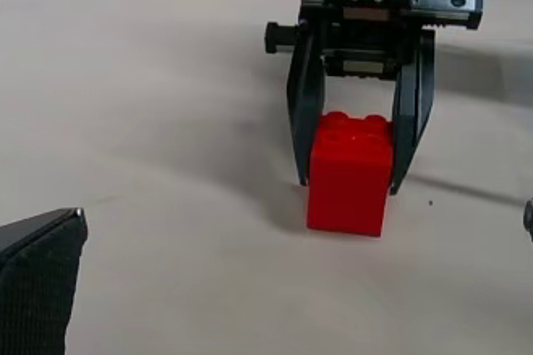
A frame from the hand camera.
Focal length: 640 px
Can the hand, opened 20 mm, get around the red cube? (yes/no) no
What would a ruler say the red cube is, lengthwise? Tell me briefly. Approximately 46 mm.
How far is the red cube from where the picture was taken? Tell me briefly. About 241 mm.
